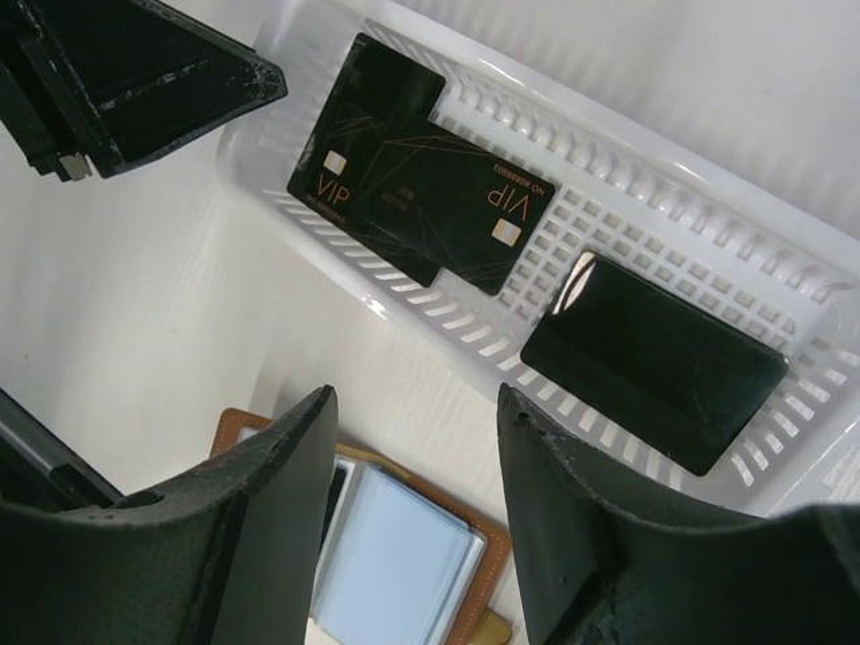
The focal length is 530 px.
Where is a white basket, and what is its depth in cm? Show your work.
Pixel: (637, 200)
Opposite edges: (478, 388), (621, 117)
Size in pixels = sqrt((621 - 478)^2 + (388 - 117)^2) = 306 px
True size: about 12.9 cm
Depth = focal length * true size / size in pixels = 530 * 12.9 / 306 = 22.3 cm
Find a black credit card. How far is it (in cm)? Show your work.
Pixel: (681, 379)
Opposite edges: (558, 296), (748, 421)
Size in pixels = sqrt((748 - 558)^2 + (421 - 296)^2) = 227 px
True size: about 8.5 cm
Depth = focal length * true size / size in pixels = 530 * 8.5 / 227 = 19.8 cm
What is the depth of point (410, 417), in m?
0.26
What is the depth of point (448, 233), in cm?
24.1
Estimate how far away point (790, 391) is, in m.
0.19
